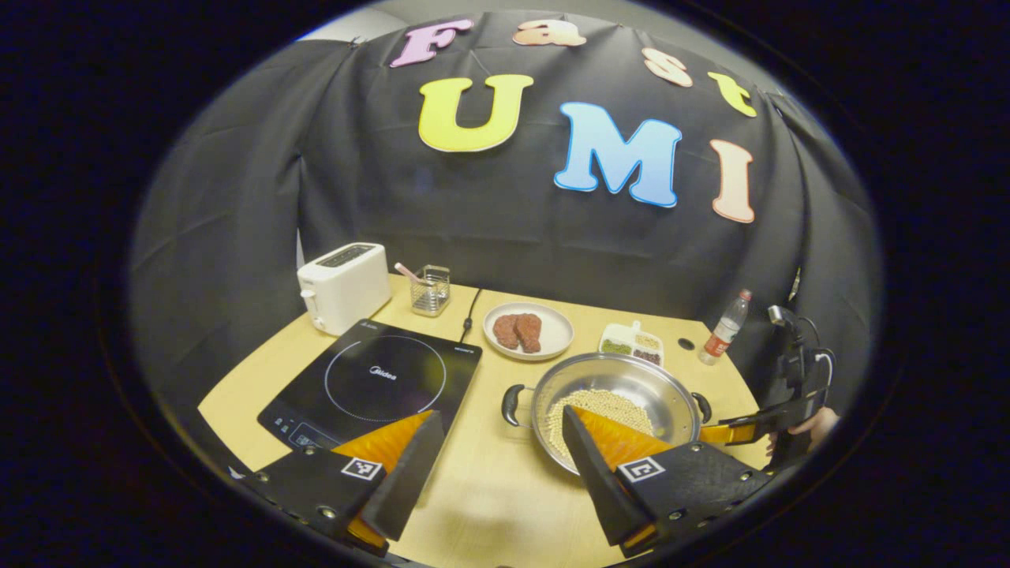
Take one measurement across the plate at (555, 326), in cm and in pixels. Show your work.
Physical span: about 22.7 cm
Edges: (484, 331), (573, 331)
Apparent span = 573 - 484 = 89 px
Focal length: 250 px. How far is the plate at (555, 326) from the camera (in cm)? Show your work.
Distance from the camera = focal length * physical span / apparent span = 250 * 22.7 / 89 = 63.8 cm
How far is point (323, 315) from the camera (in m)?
0.48
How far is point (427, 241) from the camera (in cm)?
80.3
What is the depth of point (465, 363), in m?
0.44
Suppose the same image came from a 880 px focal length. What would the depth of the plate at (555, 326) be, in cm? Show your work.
Distance from the camera = focal length * physical span / apparent span = 880 * 22.7 / 89 = 224.4 cm
